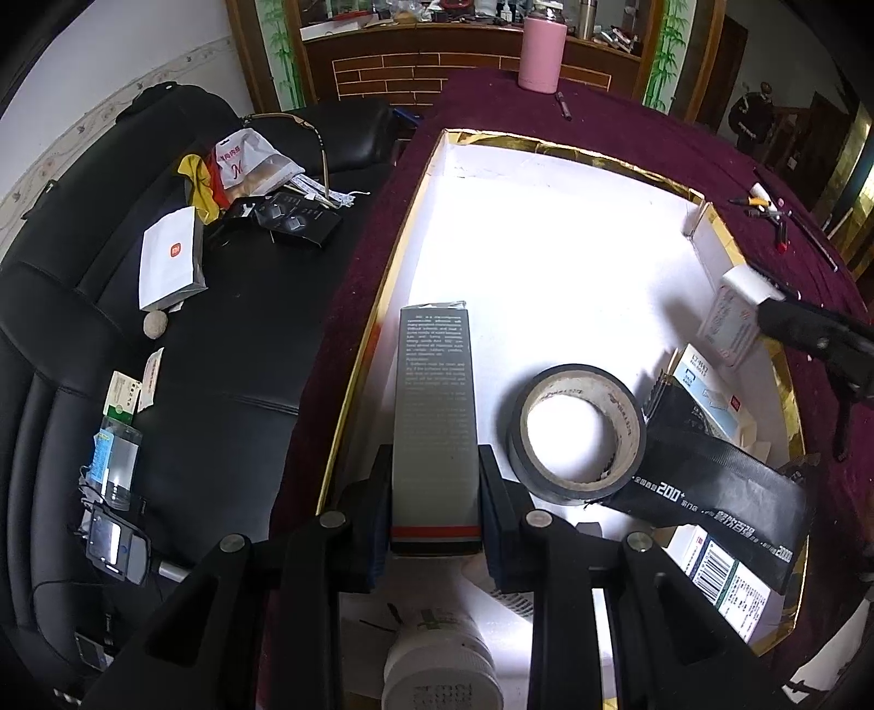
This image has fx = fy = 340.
teleop here, will the box near column 435, row 462 fit between the pads at 10 millimetres open? Answer yes or no. No
Is the tape roll or is the box near column 435, row 462 the farther one from the camera? The tape roll
Not the pixel distance, the real one: how far is the box near column 435, row 462 from the tape roll near column 587, row 383 in mm? No need to be exact. Spell it out. Seventy-six millimetres
